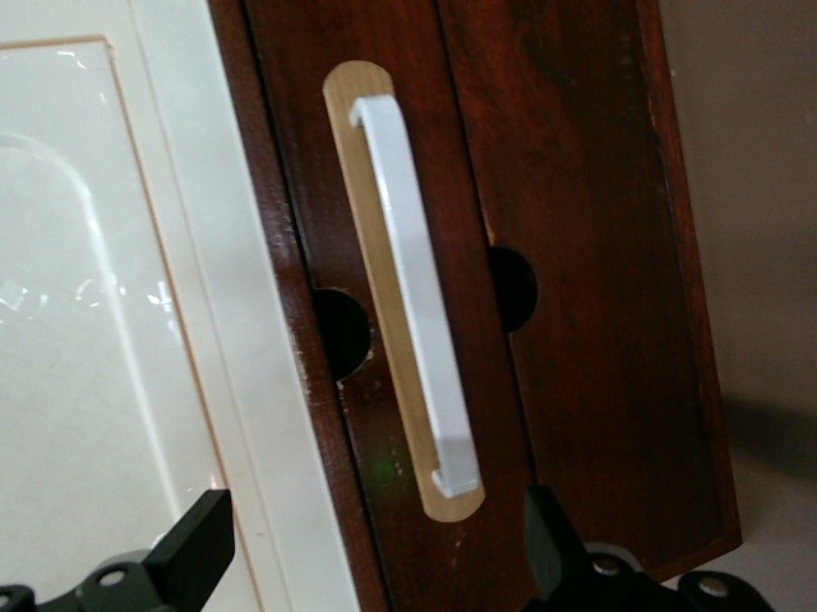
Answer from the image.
how far is the hand from the white handle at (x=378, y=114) at the finger tips Answer: ~5.1 in
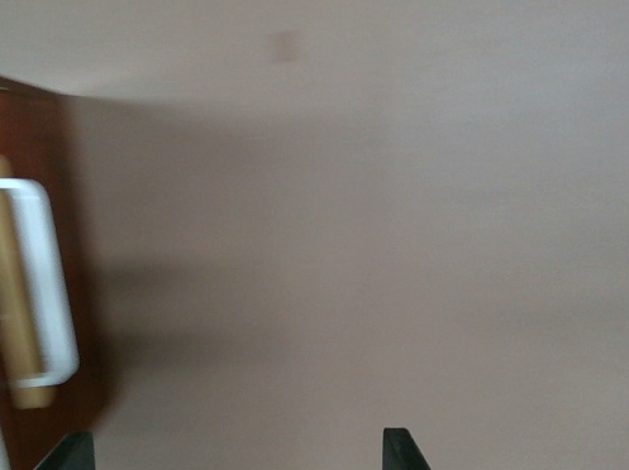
how far is the hand from the white handle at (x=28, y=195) at the finger tips Answer: ~13.3 in
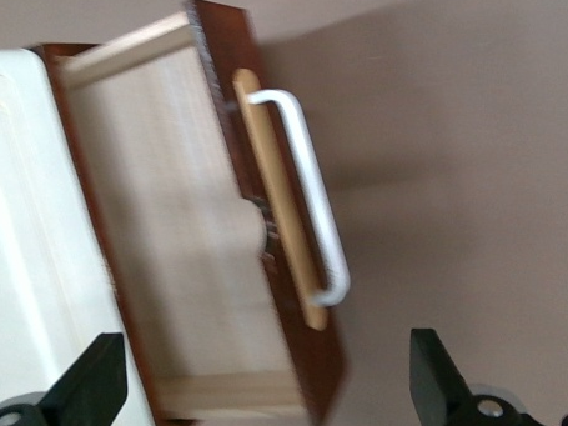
how far is the hand from the drawer at (x=224, y=266) at the finger tips Answer: ~11.1 in
